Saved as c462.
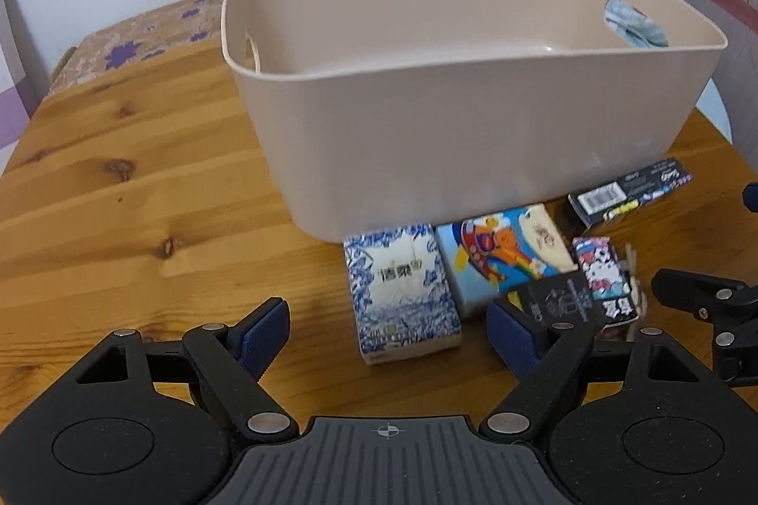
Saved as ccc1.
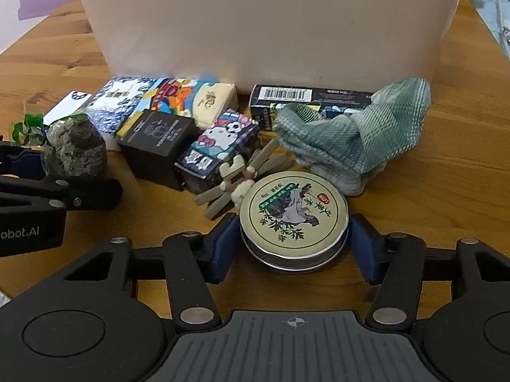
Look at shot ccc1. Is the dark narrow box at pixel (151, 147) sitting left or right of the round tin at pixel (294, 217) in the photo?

Left

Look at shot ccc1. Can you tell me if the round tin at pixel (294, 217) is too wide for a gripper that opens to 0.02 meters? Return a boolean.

True

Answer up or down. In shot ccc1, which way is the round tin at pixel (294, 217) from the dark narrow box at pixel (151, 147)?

Down

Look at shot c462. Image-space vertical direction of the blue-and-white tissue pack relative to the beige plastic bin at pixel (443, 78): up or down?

Down

